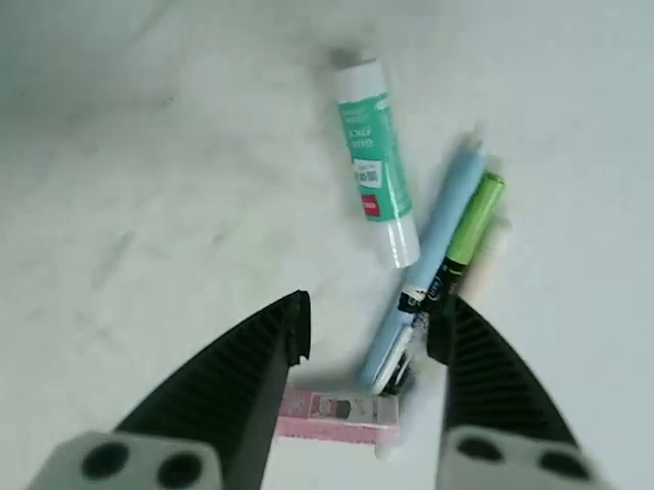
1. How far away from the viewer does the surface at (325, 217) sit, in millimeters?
That's 202 mm.
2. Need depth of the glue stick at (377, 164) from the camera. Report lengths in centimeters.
Roughly 18.0 cm.
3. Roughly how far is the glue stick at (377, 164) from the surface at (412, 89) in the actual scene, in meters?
About 0.038 m.
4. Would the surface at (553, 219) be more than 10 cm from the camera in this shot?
Yep
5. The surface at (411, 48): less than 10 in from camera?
Yep
